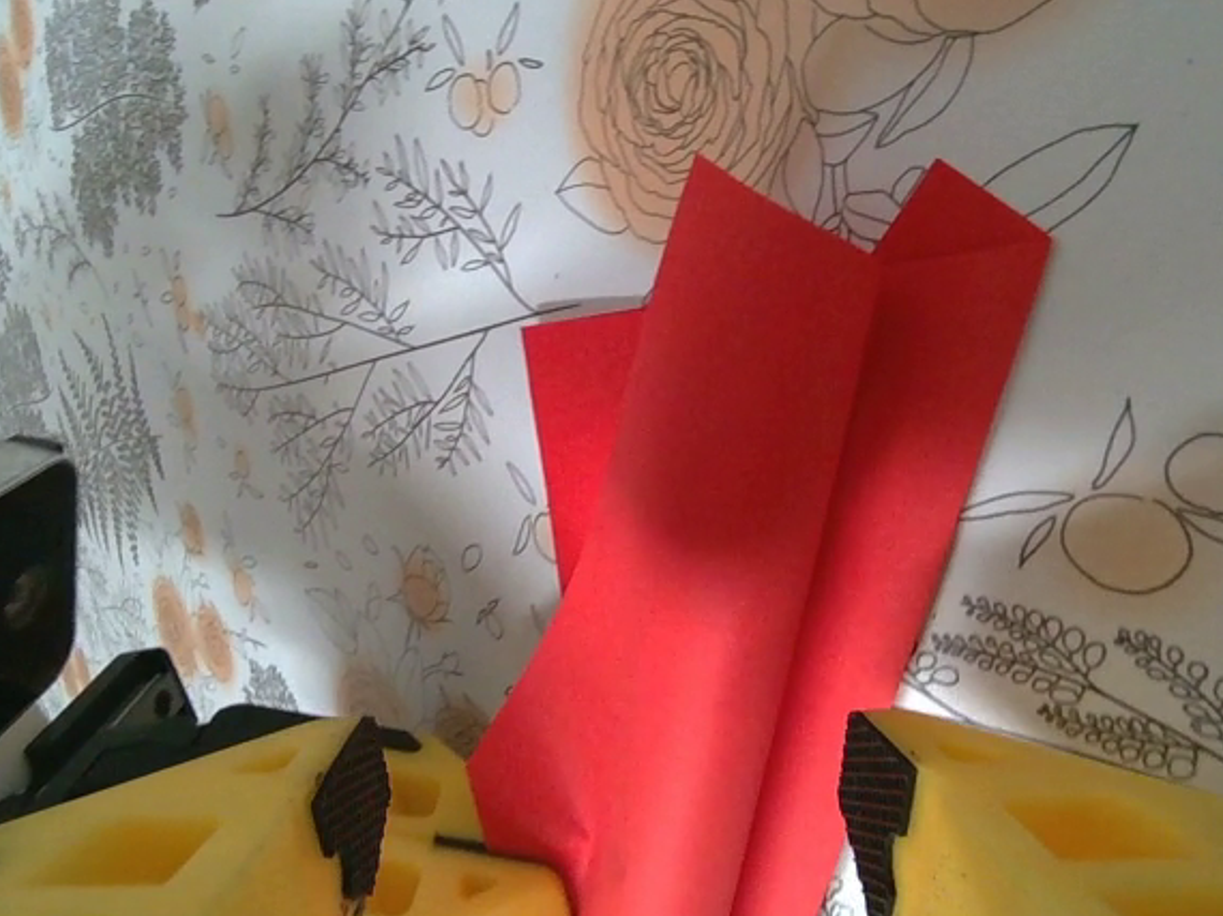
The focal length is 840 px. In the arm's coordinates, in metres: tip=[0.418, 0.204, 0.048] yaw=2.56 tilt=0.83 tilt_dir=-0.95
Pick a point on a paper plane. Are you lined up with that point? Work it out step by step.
Paper plane: at (771, 541)
Going straight down, the gripper lands at: (717, 694)
Error right in the picture ≈ 0.006 m
Error up in the picture ≈ 0.020 m
Picture right, in the arm's axes = (cos(yaw), sin(yaw)) = (cos(2.56), sin(2.56)) = (-0.836, 0.549)
Picture up, in the arm's axes = (-sin(yaw), cos(yaw)) = (-0.549, -0.836)
Move = error right × picture right + error up × picture up = 0.006 × (-0.836, 0.549) + 0.020 × (-0.549, -0.836) = (-0.016, -0.013) m
New position = tip + move = (0.418, 0.204) + (-0.016, -0.013) = (0.402, 0.191) m
Distance to move = √((-0.016)² + (-0.013)²) = 0.021 m
Lined up (within 0.02 m)? 0.021 ≥ 0.02, so no
